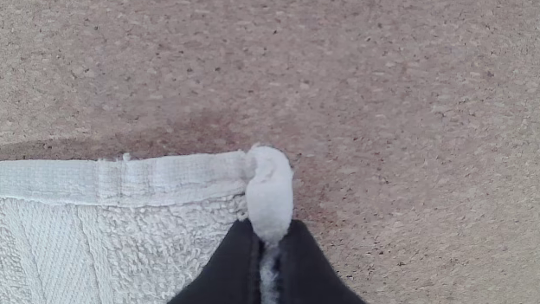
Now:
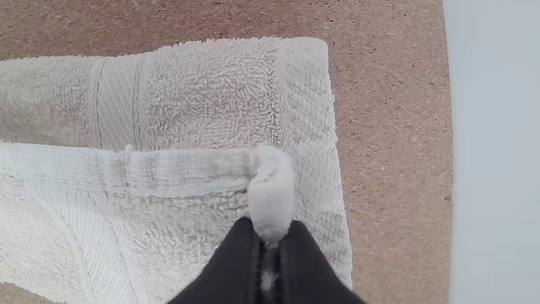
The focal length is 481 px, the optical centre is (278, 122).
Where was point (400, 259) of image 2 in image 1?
out of view
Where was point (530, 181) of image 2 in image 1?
out of view
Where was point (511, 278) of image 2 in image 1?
out of view
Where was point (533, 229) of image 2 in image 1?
out of view
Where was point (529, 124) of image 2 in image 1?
out of view
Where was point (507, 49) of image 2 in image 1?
out of view
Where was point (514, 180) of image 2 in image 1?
out of view
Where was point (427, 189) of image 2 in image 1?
out of view
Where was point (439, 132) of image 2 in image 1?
out of view
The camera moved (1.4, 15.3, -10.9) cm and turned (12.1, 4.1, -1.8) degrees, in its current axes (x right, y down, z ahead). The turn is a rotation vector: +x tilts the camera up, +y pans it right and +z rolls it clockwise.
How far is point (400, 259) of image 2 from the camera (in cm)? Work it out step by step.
In image 1: out of view, so can't triangulate
Depth: about 20.4 cm
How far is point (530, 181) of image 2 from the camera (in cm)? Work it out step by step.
In image 1: out of view, so can't triangulate
Depth: about 21.4 cm
